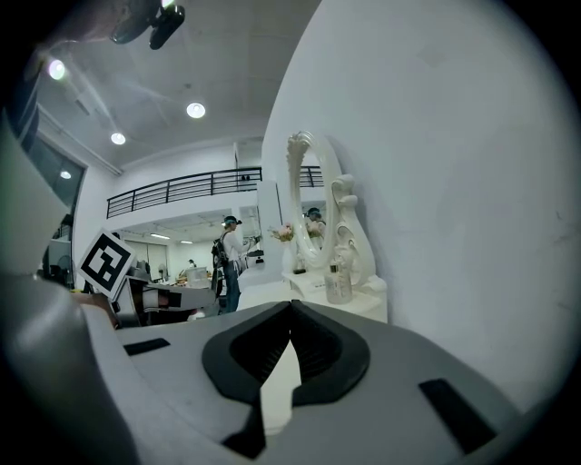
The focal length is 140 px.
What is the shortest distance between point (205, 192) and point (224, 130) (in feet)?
7.815

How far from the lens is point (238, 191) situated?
372.8 cm

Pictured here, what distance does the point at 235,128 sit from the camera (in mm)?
3881

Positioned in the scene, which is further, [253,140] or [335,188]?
[253,140]

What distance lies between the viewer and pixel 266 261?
1.589 m

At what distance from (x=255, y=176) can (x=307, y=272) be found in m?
3.962

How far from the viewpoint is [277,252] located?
1.618 m

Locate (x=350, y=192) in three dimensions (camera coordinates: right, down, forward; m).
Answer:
(0.171, -0.120, 0.367)

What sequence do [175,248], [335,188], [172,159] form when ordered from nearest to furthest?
[335,188] < [172,159] < [175,248]

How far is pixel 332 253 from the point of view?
0.466m

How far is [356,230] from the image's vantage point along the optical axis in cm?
34.4

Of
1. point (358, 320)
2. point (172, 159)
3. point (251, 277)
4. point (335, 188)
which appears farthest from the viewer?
point (172, 159)

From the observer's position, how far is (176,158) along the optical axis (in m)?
3.771

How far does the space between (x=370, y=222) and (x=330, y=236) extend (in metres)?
0.136

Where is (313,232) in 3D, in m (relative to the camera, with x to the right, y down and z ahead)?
(0.142, -0.005, 0.867)

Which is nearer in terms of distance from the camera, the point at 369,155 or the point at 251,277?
the point at 369,155

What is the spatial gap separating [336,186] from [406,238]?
0.227 metres

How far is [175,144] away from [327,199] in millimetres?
6181

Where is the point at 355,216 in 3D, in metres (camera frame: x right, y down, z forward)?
(0.180, -0.048, 0.363)

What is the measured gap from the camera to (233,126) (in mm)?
3820

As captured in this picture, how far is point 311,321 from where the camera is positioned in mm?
77

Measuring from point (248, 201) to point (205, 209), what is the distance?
4.167ft
